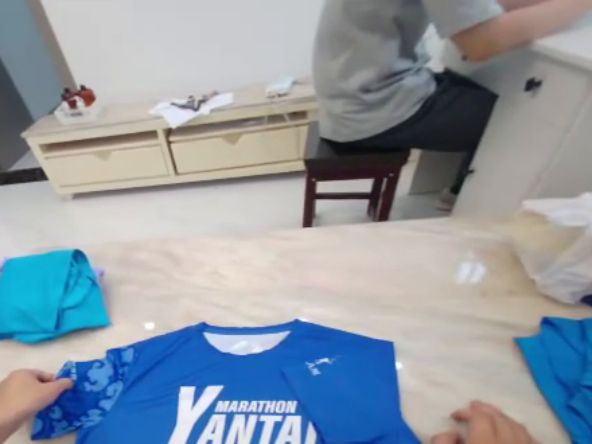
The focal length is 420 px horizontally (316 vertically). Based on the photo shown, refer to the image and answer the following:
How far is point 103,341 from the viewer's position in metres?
0.618

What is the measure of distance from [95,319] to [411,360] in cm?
49.9

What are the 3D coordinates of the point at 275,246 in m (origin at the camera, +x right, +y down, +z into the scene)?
(-0.046, 0.071, 0.902)

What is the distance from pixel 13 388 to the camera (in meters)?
0.398

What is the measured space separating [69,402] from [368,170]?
45.68 inches

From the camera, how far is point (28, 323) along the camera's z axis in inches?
23.60

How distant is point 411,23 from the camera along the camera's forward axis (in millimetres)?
1165

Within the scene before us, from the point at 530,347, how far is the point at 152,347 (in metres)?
0.527

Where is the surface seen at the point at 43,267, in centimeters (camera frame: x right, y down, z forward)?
(-44.1, 9.5, 66.7)

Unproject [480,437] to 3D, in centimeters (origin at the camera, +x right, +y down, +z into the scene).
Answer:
(19.1, 29.3, 42.5)

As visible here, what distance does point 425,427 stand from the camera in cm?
47.4

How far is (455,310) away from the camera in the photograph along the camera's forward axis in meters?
0.693

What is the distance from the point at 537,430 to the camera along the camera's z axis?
0.489 m

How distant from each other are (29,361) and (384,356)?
21.84 inches

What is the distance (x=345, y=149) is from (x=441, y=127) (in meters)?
0.239

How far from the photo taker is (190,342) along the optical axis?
0.600m

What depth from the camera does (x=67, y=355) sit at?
0.580 meters
